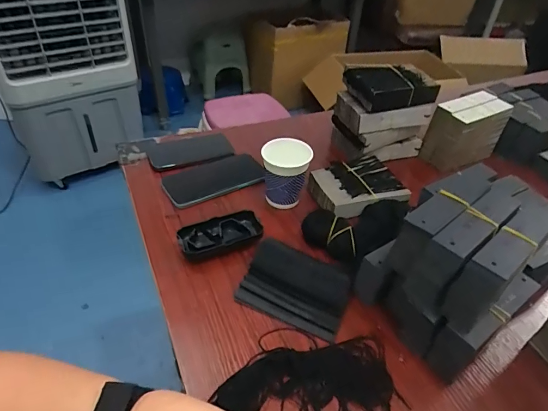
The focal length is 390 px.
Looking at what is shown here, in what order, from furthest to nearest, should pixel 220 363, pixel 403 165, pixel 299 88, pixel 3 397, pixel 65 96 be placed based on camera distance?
pixel 299 88, pixel 65 96, pixel 403 165, pixel 220 363, pixel 3 397

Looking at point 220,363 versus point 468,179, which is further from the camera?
point 468,179

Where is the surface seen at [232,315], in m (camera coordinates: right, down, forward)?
(-0.048, 0.127, 0.453)

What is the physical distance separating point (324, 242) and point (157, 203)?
276 millimetres

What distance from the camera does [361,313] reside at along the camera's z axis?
0.457 meters

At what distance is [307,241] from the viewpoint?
547 millimetres

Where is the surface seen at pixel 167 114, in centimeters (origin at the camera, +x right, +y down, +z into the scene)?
(-60.1, -51.2, 221.8)

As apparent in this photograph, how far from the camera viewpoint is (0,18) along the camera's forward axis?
130.8 cm

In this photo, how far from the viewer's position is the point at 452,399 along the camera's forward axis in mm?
406

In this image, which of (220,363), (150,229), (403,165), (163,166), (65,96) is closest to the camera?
(220,363)

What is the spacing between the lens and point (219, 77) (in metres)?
2.253

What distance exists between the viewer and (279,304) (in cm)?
46.4

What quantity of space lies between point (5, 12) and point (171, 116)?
3.204 feet

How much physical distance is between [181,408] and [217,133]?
538 millimetres

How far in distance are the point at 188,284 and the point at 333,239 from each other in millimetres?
197

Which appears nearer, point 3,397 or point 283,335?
point 3,397

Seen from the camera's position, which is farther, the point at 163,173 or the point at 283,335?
the point at 163,173

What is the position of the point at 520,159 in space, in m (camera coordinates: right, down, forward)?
(0.446, -0.083, 0.712)

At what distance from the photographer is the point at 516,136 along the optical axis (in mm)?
710

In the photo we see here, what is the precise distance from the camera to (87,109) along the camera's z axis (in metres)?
1.538

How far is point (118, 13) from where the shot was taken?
57.95 inches

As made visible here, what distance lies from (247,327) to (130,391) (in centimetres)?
18.4

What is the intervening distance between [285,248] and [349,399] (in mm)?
199
